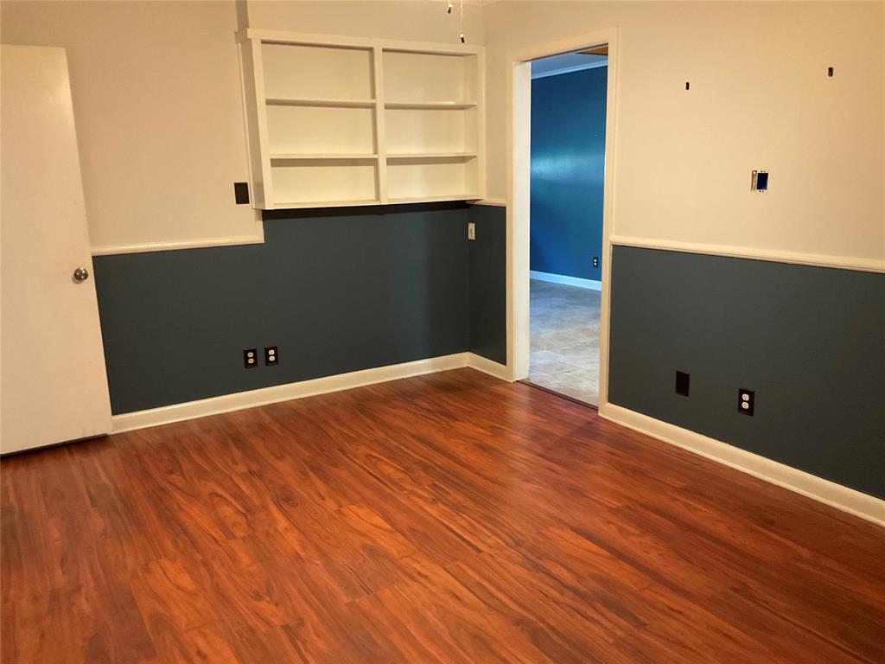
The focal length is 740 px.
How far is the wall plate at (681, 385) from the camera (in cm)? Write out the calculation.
Edges: (682, 371), (682, 396)
Actual size: about 12.5 cm
Apparent size = 396 - 371 = 25 px
Distance = focal length * actual size / apparent size = 740 * 12.5 / 25 = 370.0 cm
